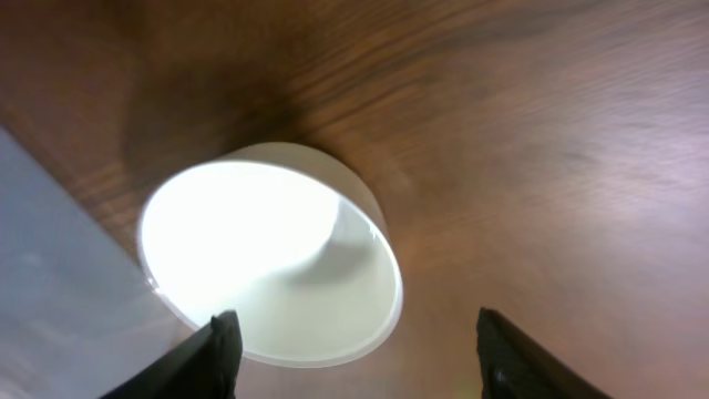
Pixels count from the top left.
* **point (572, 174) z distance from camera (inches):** 6.3
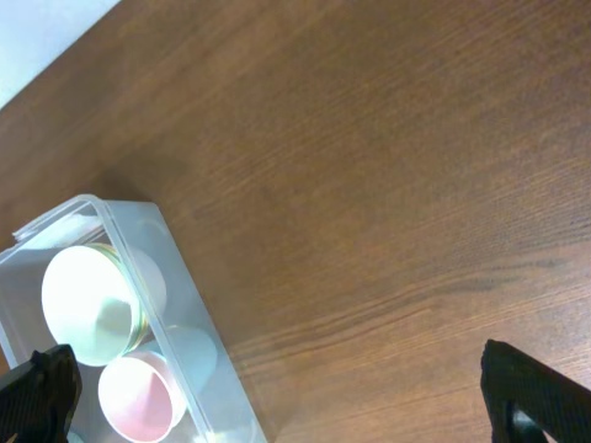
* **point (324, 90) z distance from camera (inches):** 14.3
